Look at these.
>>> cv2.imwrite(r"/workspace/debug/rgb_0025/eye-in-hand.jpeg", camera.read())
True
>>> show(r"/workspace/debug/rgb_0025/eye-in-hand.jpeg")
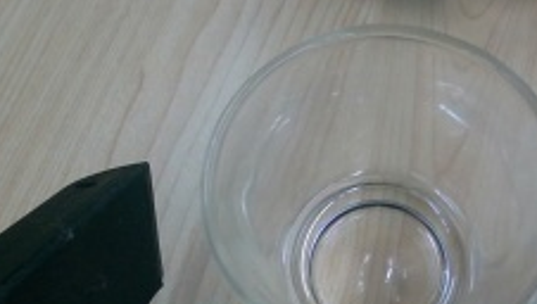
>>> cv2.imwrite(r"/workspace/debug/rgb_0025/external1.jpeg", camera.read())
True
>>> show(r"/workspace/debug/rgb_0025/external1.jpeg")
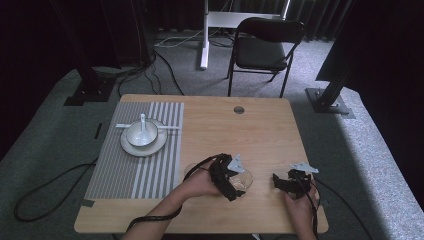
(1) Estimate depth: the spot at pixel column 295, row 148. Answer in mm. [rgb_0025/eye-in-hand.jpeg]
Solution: 200 millimeters.
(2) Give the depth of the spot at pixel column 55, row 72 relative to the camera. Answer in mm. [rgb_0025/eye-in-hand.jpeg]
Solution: 235 millimeters.
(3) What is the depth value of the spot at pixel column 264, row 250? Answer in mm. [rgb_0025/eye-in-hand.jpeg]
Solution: 184 millimeters.
